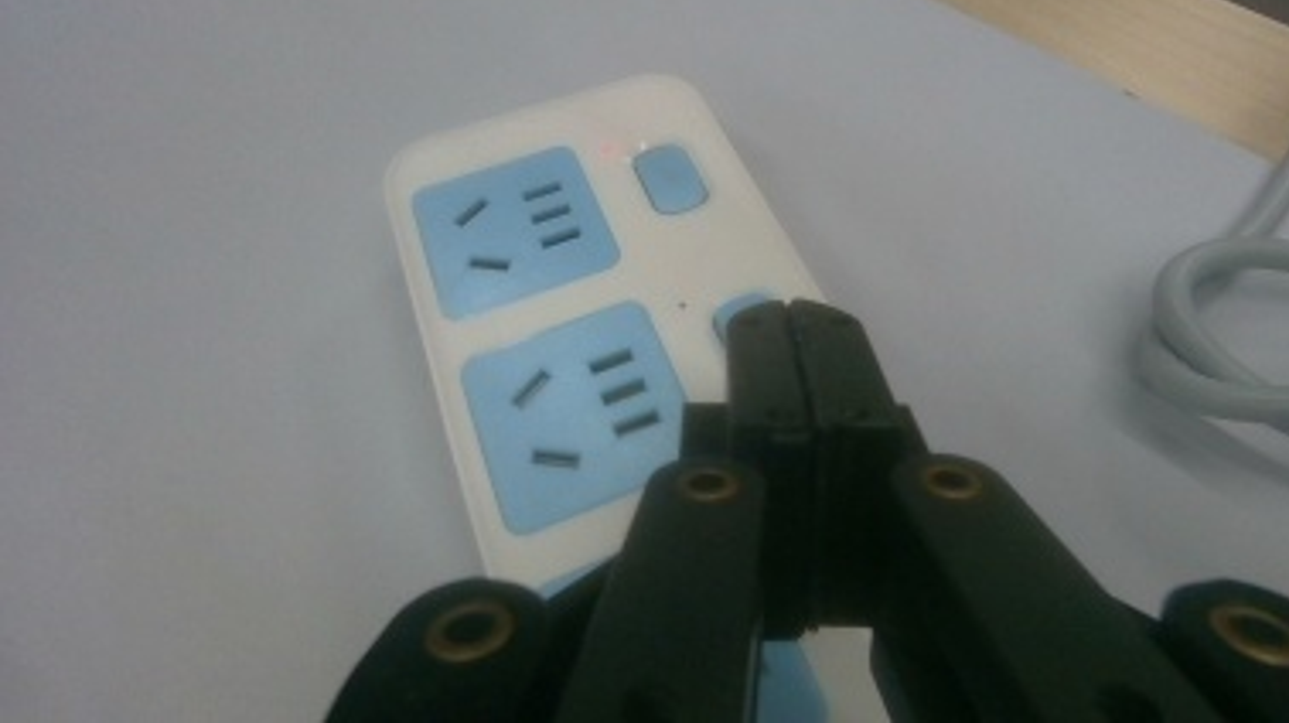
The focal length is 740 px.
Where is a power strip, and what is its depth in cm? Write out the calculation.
Pixel: (588, 237)
Endpoints: (434, 379), (805, 273)
Size in the image = sqrt((805 - 434)**2 + (379 - 273)**2) = 386 px
Physical size ~ 6.9 cm
Depth = focal length * physical size / size in the image = 740 * 6.9 / 386 = 13.2 cm
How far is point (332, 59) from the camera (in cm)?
21.4
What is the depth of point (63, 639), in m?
0.13
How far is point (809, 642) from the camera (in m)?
0.10
